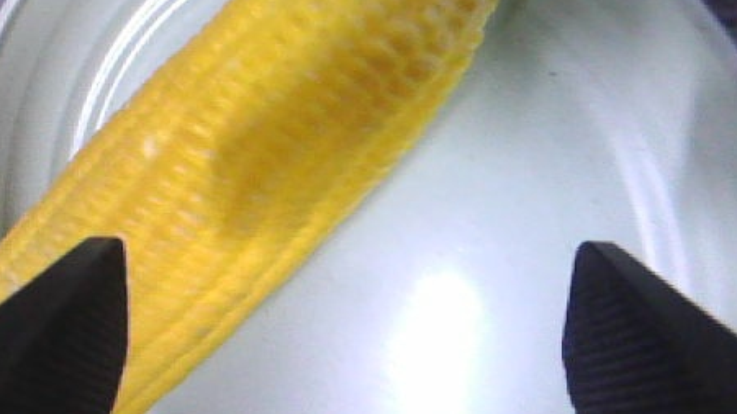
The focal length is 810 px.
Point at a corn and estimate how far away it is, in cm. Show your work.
Location: (257, 138)
Edges: (196, 36), (361, 197)
Apparent span = sqrt((361 - 196)^2 + (197 - 36)^2) = 231 px
Physical span ≈ 4.1 cm
Distance from the camera = focal length * physical span / apparent span = 810 * 4.1 / 231 = 14.4 cm
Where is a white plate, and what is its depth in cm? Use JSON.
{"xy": [392, 385], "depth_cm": 17.2}
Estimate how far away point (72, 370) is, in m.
0.099
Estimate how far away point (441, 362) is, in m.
0.167
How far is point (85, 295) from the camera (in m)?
0.101
